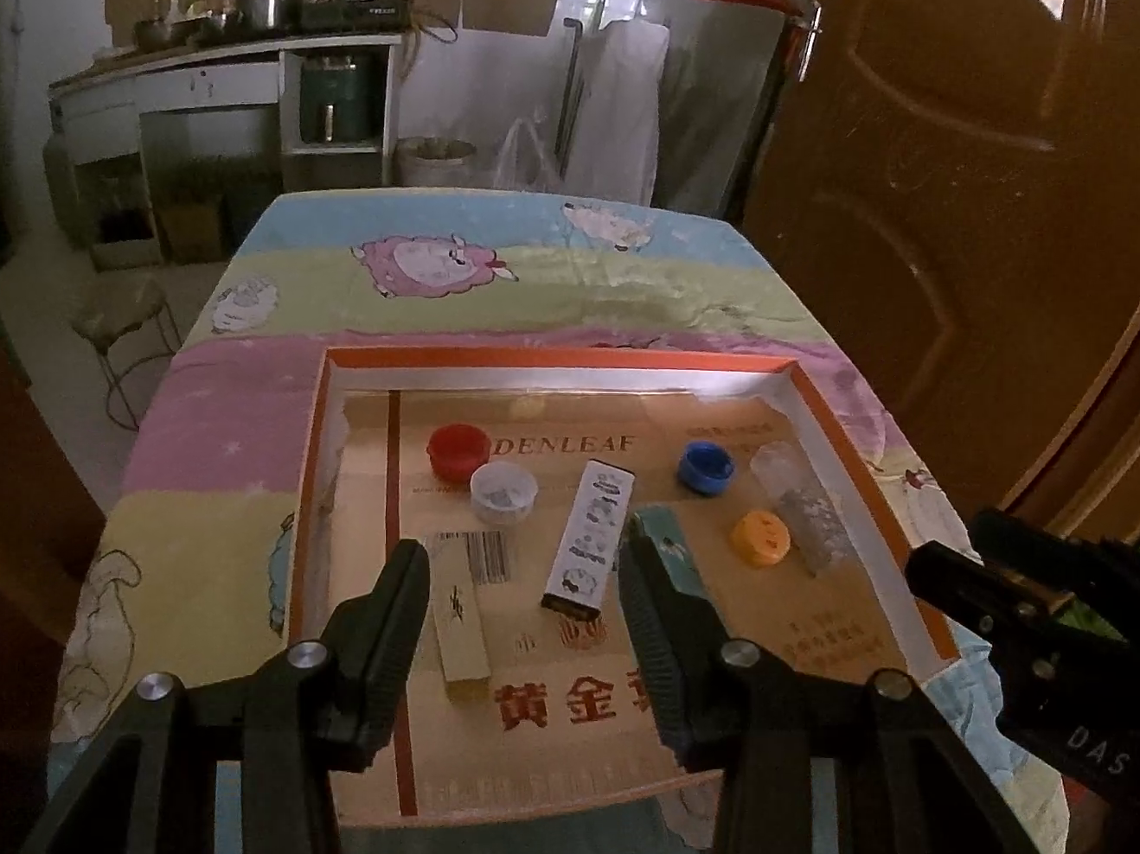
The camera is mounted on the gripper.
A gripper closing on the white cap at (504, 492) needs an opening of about 3.1 cm.
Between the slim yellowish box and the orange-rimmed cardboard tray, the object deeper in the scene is the orange-rimmed cardboard tray.
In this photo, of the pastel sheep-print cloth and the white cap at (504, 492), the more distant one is the pastel sheep-print cloth.
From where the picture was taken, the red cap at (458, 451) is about 25.7 cm away.
